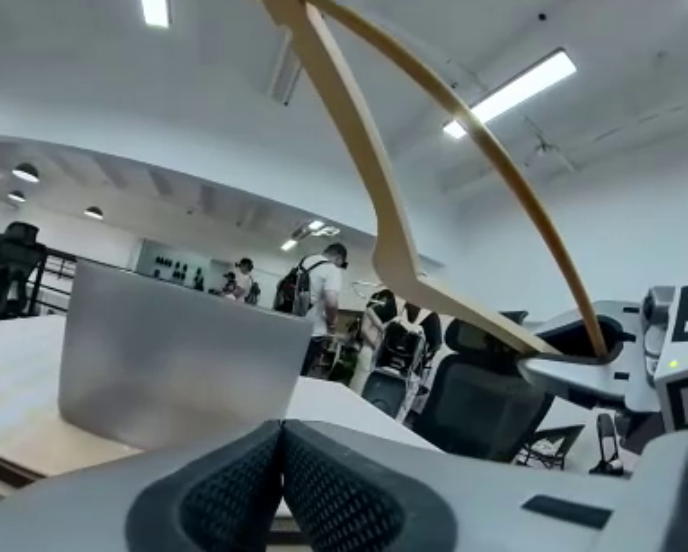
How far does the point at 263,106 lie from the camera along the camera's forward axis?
10.930 ft

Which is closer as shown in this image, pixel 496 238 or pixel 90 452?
pixel 90 452

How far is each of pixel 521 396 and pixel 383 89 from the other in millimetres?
3619

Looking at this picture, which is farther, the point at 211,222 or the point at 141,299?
the point at 211,222

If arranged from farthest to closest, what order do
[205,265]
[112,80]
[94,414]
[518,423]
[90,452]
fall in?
[205,265], [112,80], [518,423], [94,414], [90,452]

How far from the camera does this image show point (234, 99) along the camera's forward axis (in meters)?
3.156

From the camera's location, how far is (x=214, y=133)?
10.051ft

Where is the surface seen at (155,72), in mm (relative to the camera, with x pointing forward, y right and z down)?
(2633, -2376, -2862)

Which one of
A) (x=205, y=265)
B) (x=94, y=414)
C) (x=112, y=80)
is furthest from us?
(x=205, y=265)

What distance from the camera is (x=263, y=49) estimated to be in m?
2.748

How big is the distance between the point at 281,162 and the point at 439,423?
341.5 cm

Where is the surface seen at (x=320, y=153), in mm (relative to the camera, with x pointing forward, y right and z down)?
(3693, -283, -1734)

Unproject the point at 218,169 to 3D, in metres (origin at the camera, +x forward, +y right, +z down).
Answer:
(3.075, -1.539, -1.381)

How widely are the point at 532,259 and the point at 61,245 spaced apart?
8.673 m

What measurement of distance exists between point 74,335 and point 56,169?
7426 millimetres

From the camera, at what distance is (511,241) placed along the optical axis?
12.362 feet

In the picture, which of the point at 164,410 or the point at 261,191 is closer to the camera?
the point at 164,410

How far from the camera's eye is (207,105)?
300.4 cm

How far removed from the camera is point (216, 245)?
5590mm

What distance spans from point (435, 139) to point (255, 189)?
2.626 m

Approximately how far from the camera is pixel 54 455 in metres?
0.181

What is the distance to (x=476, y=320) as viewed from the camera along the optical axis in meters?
0.252

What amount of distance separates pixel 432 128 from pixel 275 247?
13.436 ft
